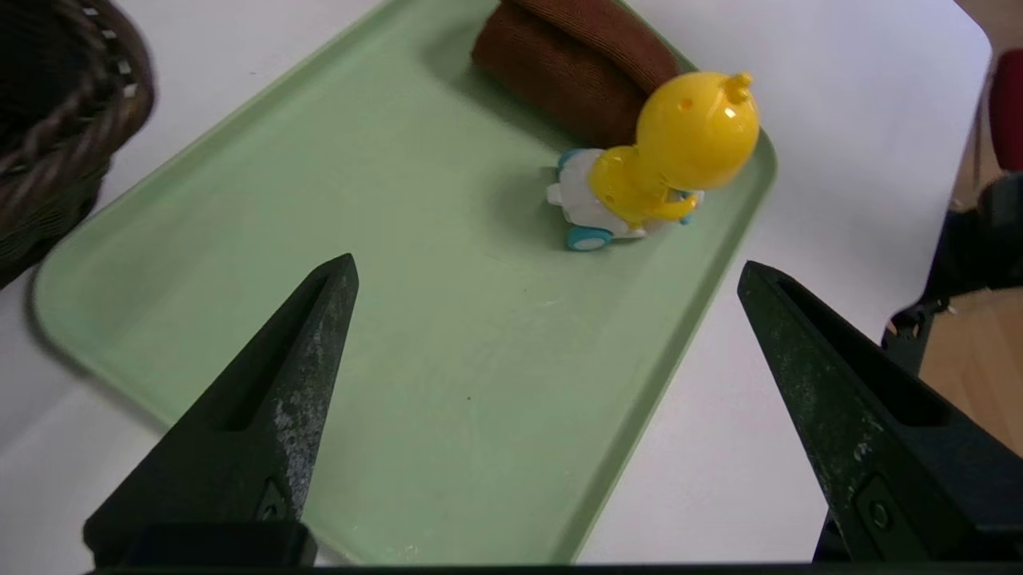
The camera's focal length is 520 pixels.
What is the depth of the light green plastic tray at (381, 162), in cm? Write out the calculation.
Actual size ≈ 28.0 cm
Edge pixels: (187, 149), (657, 400)
Size in the image = √((657 − 187)² + (400 − 149)²) = 533 px
Distance = focal length × actual size / size in the image = 520 × 28.0 / 533 = 27.3 cm
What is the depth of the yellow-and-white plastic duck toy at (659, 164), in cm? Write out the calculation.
Actual size ≈ 10.6 cm
Edge pixels: (574, 224), (753, 99)
Size in the image = √((753 − 574)² + (224 − 99)²) = 218 px
Distance = focal length × actual size / size in the image = 520 × 10.6 / 218 = 25.3 cm
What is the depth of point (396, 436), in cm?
24.8
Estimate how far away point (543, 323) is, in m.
0.290
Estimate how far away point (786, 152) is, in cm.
40.3
